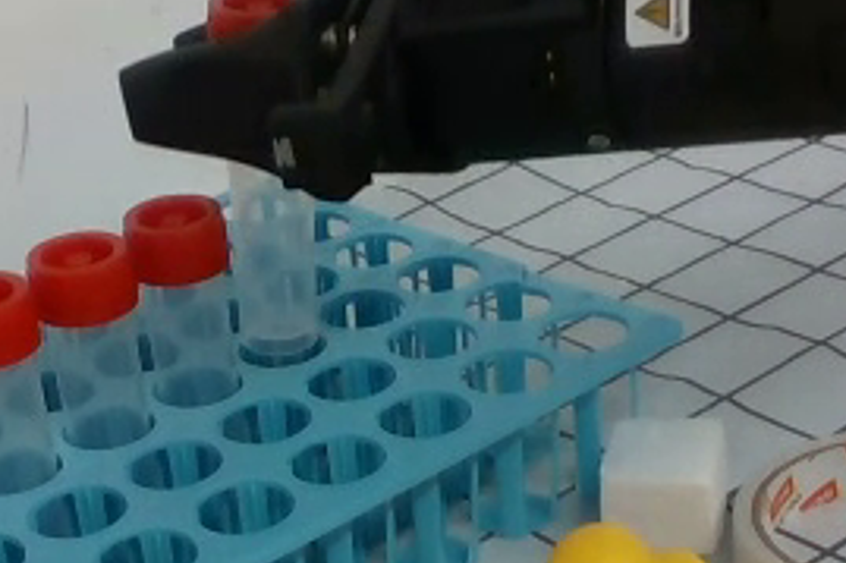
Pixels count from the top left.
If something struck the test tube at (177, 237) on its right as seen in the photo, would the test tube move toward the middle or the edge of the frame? The edge
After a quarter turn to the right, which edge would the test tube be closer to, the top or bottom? Top
